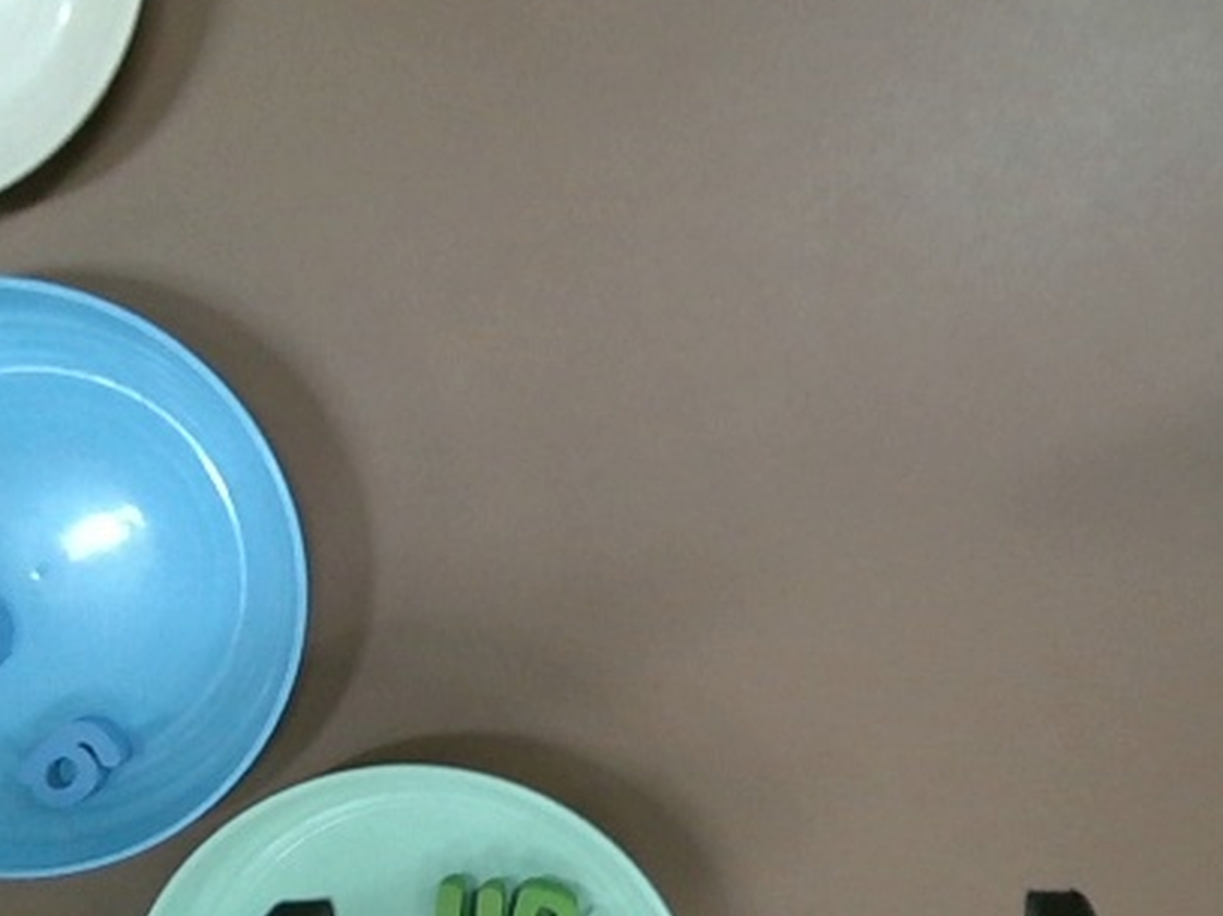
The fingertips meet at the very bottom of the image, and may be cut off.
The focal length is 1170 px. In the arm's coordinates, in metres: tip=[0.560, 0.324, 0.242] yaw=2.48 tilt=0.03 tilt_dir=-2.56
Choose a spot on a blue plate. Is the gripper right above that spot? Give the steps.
Blue plate: pixel (52, 590)
Spot straight below the gripper: (720, 593)
Gap right in the picture ≈ -0.228 m
Gap up in the picture ≈ 0.006 m
Picture right, in the arm's axes = (cos(yaw), sin(yaw)) = (cos(2.48), sin(2.48)) = (-0.789, 0.614)
Picture up, in the arm's axes = (-sin(yaw), cos(yaw)) = (-0.614, -0.789)
Move = gap right · picture right + gap up · picture up = -0.228 · (-0.789, 0.614) + 0.006 · (-0.614, -0.789) = (0.176, -0.145) m
Target = tip + move = (0.560, 0.324) + (0.176, -0.145) = (0.736, 0.179) m
Distance to move = √(0.176² + (-0.145)²) = 0.228 m
Lined up (within 0.02 m)? 0.228 ≥ 0.02, so no
